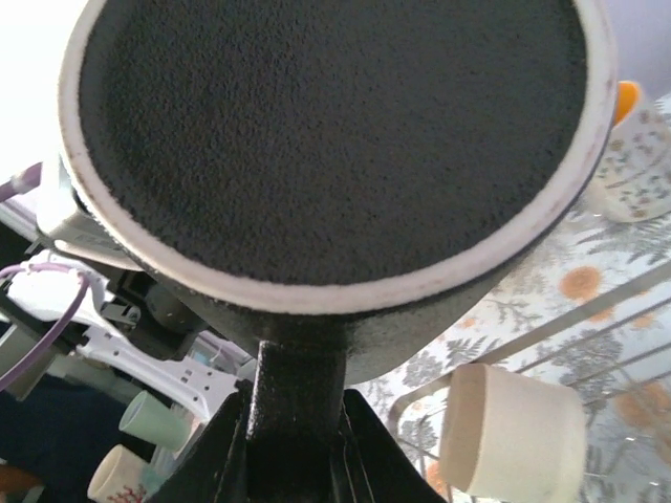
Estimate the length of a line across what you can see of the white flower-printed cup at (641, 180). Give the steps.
Physical span ≈ 10.4 cm
Edges: (628, 222), (662, 116)
Apparent span = sqrt((662 - 628)^2 + (222 - 116)^2) = 111 px
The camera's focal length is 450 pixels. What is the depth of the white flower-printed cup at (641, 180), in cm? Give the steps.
Distance from the camera = focal length * physical span / apparent span = 450 * 10.4 / 111 = 42.2 cm
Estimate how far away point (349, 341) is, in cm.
6.4
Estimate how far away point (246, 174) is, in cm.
6.0
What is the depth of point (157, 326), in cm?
31.4
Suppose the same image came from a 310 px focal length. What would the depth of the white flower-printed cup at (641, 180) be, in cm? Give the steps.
Distance from the camera = focal length * physical span / apparent span = 310 * 10.4 / 111 = 29.0 cm
